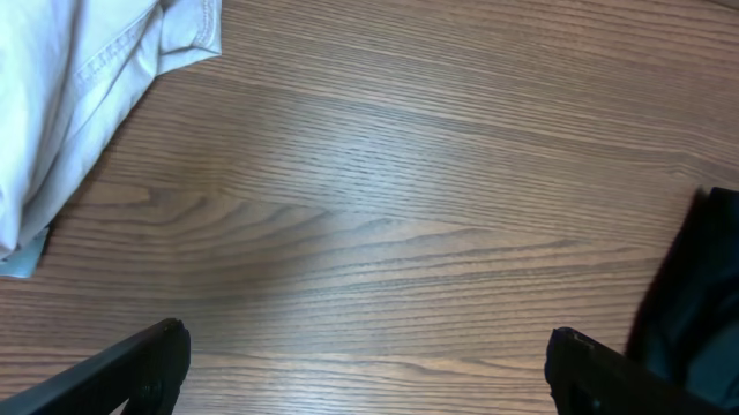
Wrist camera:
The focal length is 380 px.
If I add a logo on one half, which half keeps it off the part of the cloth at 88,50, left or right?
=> Right
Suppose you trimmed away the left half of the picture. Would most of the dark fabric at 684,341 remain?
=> Yes
